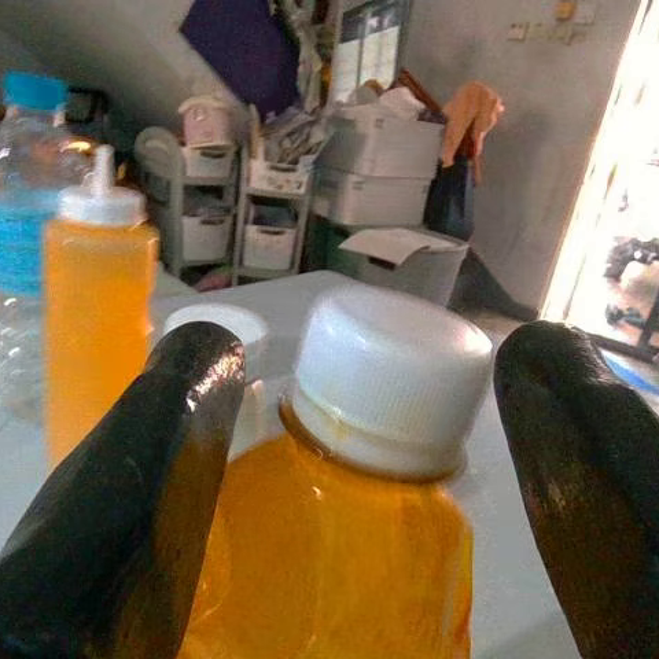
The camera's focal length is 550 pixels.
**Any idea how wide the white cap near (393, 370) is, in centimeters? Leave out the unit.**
2.9

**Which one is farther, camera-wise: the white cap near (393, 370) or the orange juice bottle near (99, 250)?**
orange juice bottle

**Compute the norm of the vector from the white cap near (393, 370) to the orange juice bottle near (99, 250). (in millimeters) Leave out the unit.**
221

